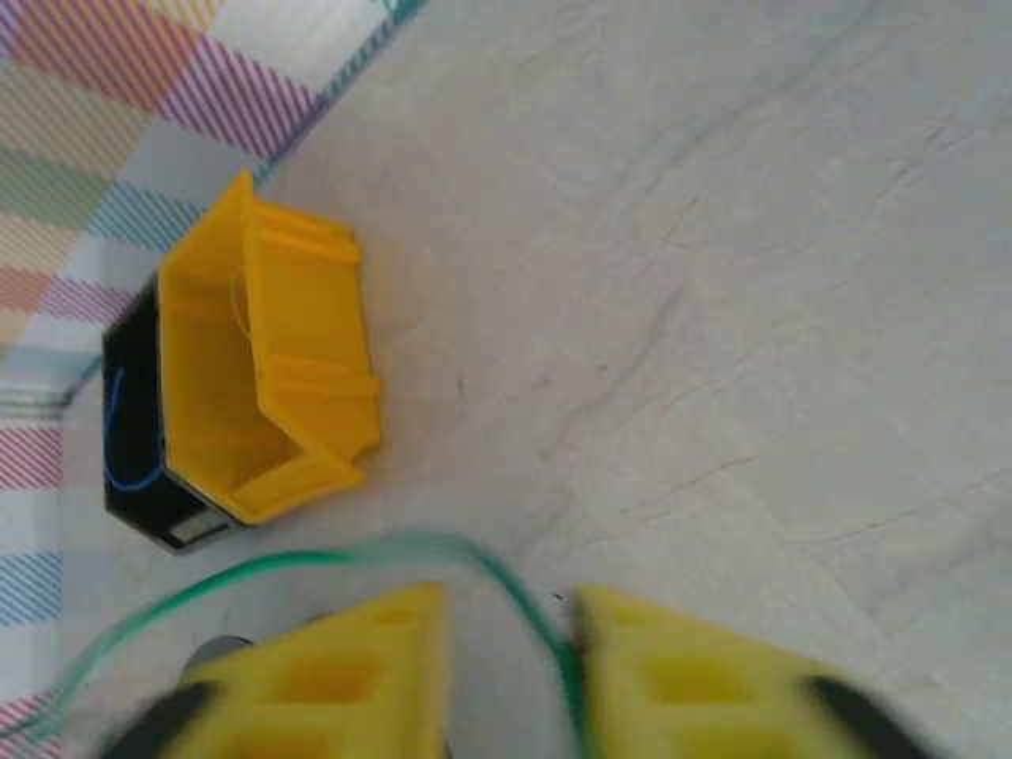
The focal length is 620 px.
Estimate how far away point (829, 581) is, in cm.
20.3
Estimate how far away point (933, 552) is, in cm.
18.5
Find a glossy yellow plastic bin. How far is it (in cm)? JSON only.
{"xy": [269, 383], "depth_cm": 30.7}
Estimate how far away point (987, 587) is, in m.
0.176
